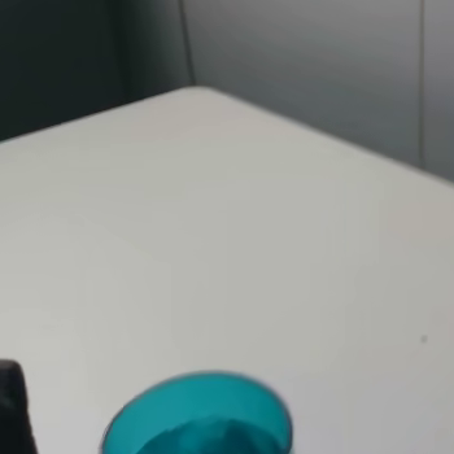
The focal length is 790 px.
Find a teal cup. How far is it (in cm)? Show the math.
Pixel: (210, 431)
Endpoints: (107, 431), (292, 431)
Span in the image = 292 - 107 = 185 px
Real span ≈ 6.9 cm
Depth = focal length × real span / span in the image = 790 × 6.9 / 185 = 29.5 cm
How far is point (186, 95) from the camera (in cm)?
78.4
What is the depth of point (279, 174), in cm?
63.3
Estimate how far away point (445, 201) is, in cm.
59.0
